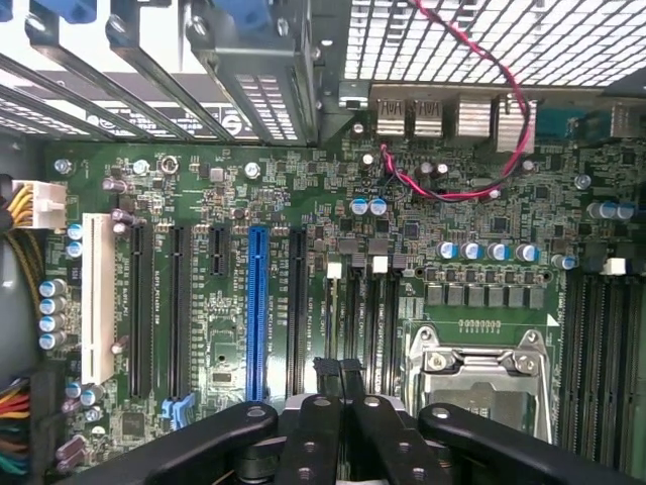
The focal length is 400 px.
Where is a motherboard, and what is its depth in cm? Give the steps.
Location: (236, 265)
Edge pixels: (65, 302), (611, 294)
Apparent size = √((611 − 65)² + (302 − 294)²) = 546 px
True size ≈ 28.8 cm
Depth = focal length × true size ÷ apparent size = 400 × 28.8 ÷ 546 = 21.1 cm
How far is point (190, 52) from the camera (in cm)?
10.4
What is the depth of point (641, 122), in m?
0.205
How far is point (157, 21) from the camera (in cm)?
9.8
